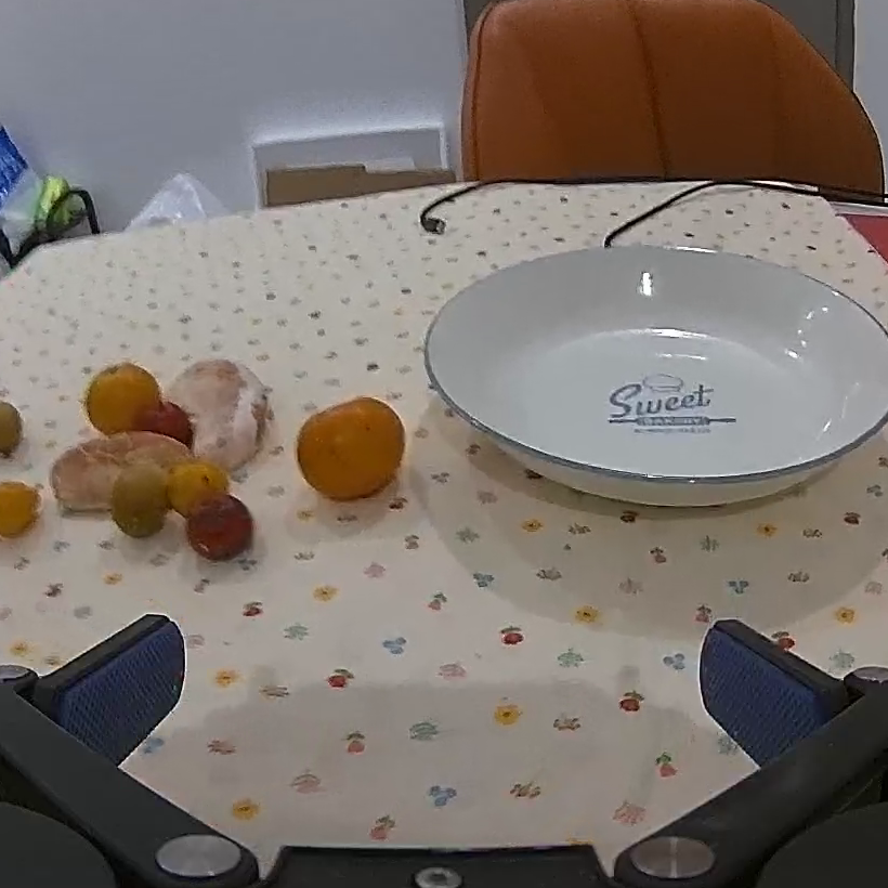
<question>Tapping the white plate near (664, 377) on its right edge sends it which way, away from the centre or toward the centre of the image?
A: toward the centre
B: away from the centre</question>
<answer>A</answer>
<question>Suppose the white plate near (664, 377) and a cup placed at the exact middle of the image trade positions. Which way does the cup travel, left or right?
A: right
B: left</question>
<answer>A</answer>
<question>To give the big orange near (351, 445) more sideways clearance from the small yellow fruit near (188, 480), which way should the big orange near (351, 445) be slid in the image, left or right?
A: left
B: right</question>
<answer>B</answer>
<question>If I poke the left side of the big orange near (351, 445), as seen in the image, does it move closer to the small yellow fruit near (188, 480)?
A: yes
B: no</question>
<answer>B</answer>
